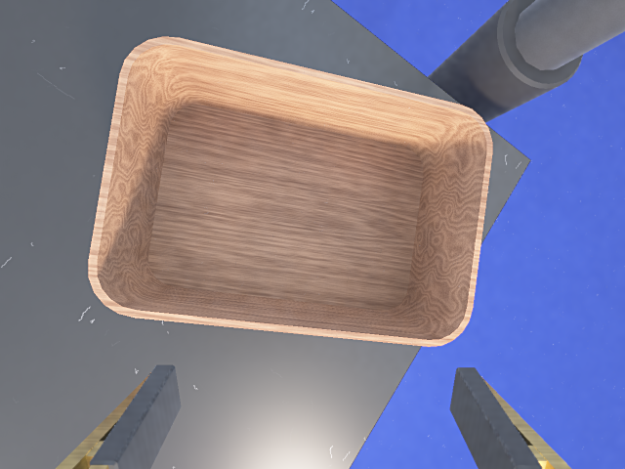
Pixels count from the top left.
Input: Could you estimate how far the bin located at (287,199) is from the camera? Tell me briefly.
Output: Maybe 26.4 cm.
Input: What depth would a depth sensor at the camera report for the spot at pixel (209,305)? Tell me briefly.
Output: 20.5 cm.
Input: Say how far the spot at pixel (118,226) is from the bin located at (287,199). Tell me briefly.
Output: Just about 12.2 cm.
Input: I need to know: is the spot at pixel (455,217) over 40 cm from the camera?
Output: No.
